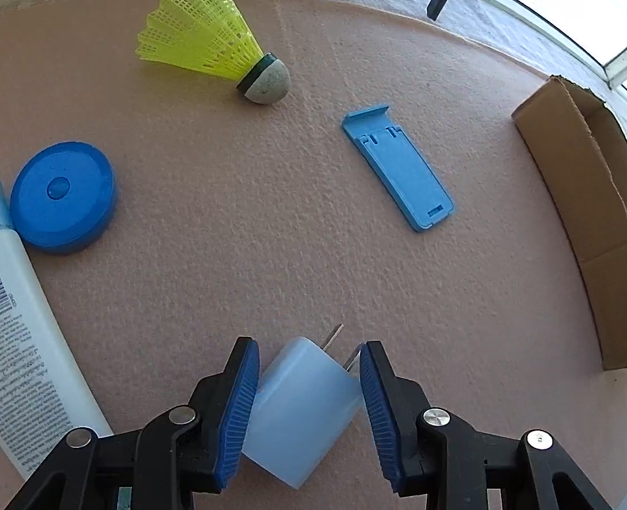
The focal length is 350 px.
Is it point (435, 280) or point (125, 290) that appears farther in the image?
point (435, 280)

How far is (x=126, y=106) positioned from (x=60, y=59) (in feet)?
0.226

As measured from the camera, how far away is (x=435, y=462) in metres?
0.068

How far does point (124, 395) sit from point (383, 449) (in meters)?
0.096

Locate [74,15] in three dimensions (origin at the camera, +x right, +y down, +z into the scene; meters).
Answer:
(-0.164, -0.166, 0.159)

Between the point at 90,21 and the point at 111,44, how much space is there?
38 millimetres

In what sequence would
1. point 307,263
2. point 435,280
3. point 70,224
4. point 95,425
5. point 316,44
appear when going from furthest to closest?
1. point 316,44
2. point 435,280
3. point 307,263
4. point 70,224
5. point 95,425

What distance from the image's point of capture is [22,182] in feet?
0.358

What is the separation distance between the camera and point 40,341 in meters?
0.089

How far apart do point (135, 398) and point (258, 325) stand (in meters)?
0.058

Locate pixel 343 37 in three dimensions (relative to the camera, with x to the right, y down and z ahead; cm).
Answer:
(2.3, -16.2, 22.8)

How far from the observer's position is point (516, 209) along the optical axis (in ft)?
0.751

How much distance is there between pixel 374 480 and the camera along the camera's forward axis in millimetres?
133

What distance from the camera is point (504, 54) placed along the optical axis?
0.336 meters

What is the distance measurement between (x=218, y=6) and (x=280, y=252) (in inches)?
4.93

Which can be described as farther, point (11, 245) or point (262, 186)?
point (262, 186)

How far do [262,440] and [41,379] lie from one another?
0.078 meters

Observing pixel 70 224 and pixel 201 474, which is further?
pixel 70 224

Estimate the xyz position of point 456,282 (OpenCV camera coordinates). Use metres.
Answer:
(0.079, 0.015, 0.184)

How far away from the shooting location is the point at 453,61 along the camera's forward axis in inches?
10.83

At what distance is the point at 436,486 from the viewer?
61 millimetres

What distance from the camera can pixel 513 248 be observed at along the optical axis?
8.38 inches

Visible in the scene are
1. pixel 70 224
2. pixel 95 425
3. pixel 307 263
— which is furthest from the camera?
pixel 307 263
